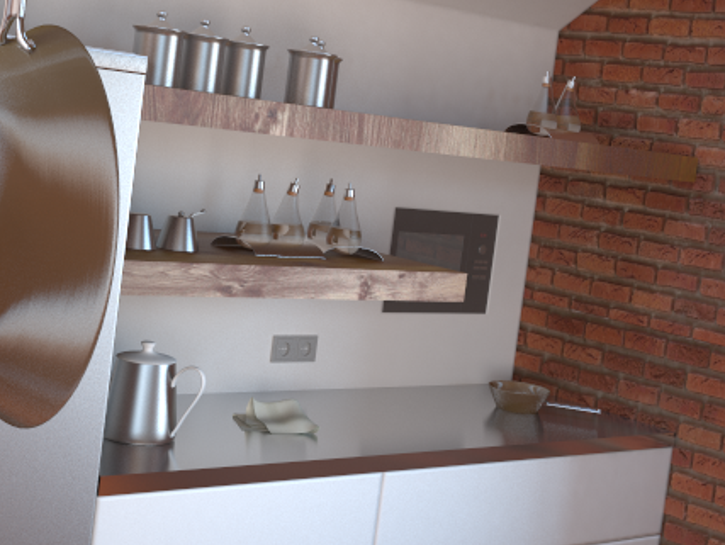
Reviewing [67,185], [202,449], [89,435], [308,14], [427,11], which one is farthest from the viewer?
[427,11]

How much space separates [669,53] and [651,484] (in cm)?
134

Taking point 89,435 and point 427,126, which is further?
point 427,126

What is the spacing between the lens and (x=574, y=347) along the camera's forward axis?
16.0 feet

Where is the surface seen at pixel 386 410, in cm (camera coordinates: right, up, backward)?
(7, -40, -436)

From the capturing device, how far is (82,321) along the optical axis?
0.90 m

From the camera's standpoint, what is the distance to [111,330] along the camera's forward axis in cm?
322

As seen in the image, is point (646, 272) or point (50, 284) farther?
point (646, 272)

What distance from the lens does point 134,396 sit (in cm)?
358

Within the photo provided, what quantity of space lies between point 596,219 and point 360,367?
911 mm

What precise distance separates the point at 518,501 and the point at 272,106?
1.38 metres

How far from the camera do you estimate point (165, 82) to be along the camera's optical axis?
11.5 feet

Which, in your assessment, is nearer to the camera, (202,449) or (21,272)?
(21,272)

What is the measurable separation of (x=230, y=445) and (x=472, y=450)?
0.68 meters

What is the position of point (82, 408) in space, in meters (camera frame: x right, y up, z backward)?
(-0.59, -0.28, -3.21)

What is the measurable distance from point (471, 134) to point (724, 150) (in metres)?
0.98

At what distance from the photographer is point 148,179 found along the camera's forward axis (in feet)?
13.3

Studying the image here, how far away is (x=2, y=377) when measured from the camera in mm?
936

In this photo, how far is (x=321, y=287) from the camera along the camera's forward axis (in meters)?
3.65

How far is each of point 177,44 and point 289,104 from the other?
29 cm

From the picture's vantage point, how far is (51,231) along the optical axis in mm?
891

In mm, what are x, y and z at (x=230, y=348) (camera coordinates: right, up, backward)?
(-375, -217, -4322)

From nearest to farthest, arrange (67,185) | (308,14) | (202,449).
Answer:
(67,185) → (202,449) → (308,14)
